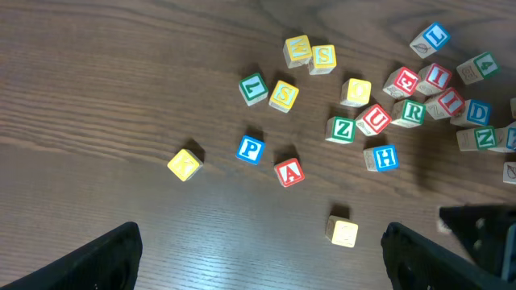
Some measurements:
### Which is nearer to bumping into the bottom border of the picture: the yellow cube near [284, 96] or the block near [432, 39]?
the yellow cube

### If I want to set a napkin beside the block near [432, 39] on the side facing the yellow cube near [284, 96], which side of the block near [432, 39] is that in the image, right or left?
left

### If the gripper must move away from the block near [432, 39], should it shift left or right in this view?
left

